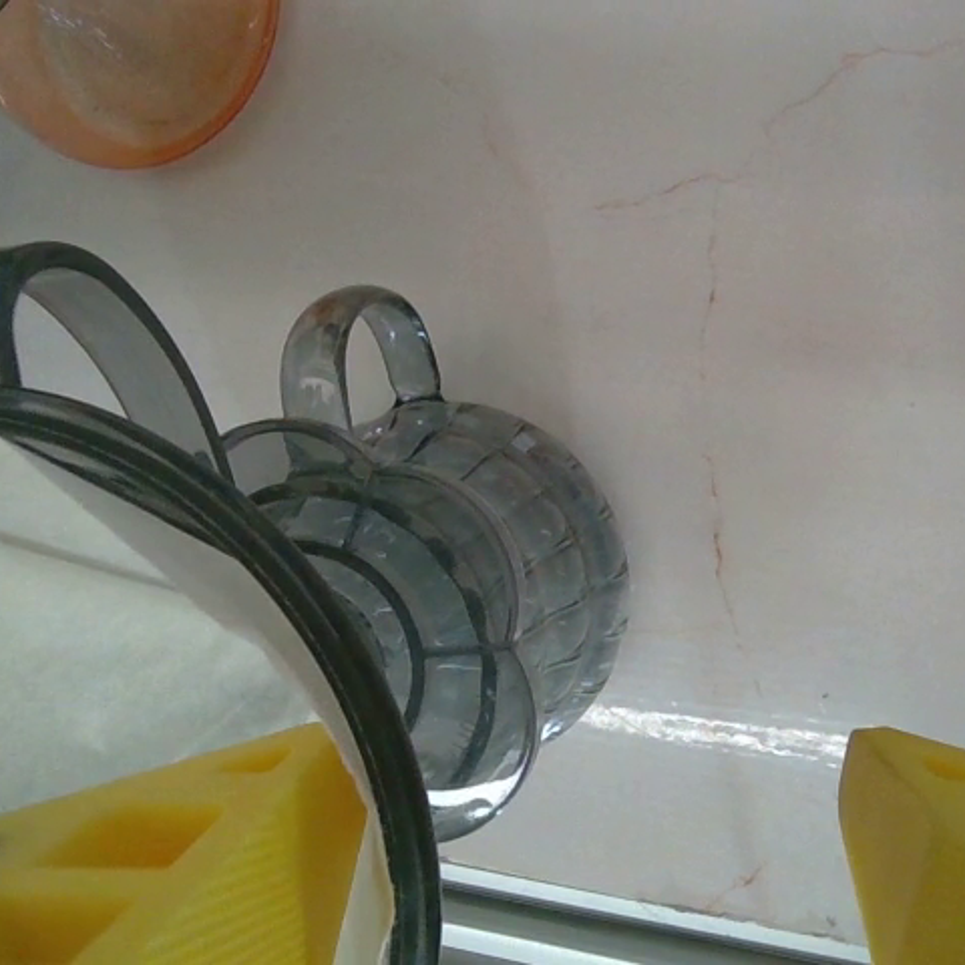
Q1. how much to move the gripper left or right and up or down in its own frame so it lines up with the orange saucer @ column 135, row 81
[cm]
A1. Left 15.2 cm / up 7.5 cm.

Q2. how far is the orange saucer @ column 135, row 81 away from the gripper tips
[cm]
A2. 27.4 cm.

